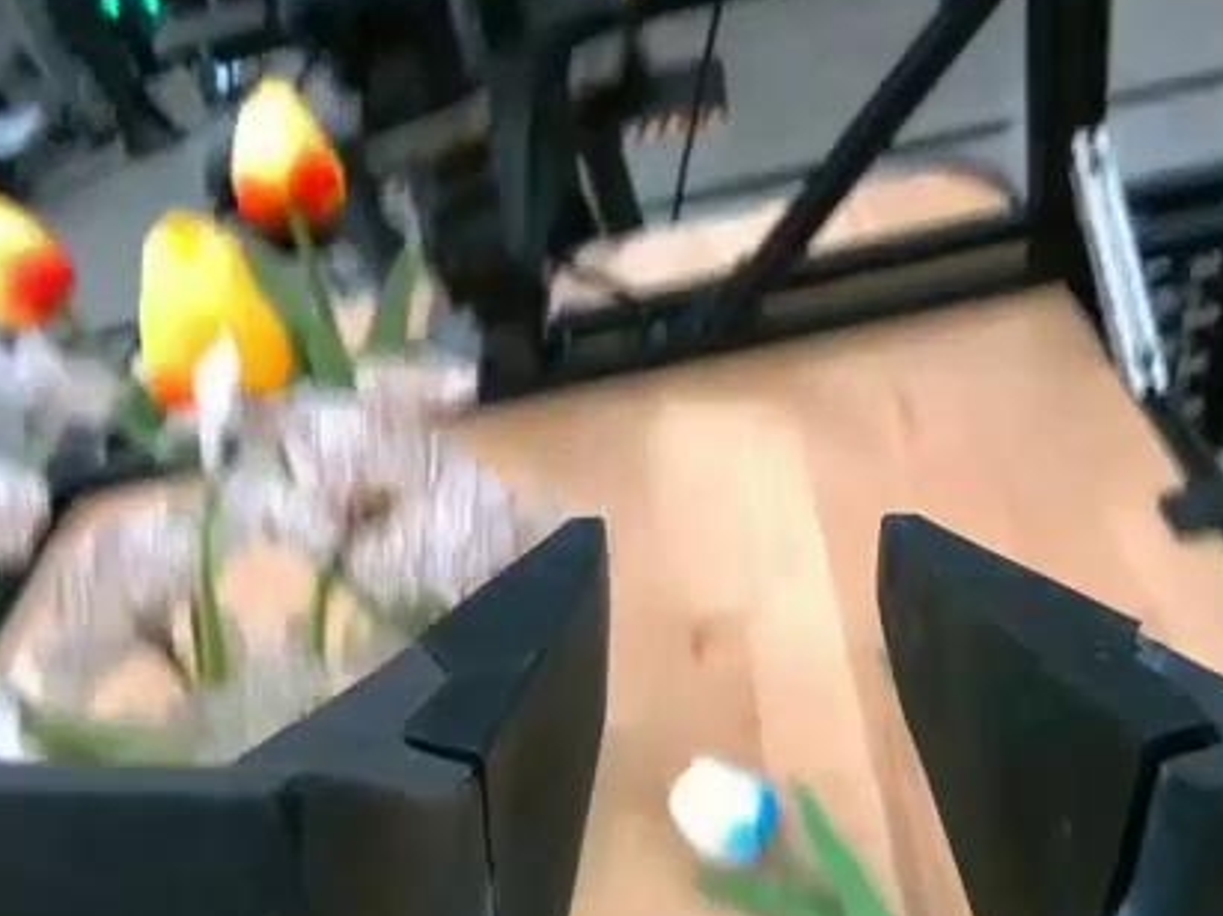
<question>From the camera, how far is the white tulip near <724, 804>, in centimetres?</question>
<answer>Approximately 40.1 centimetres.</answer>
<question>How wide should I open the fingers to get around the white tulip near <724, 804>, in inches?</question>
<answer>Probably around 1.8 inches.</answer>
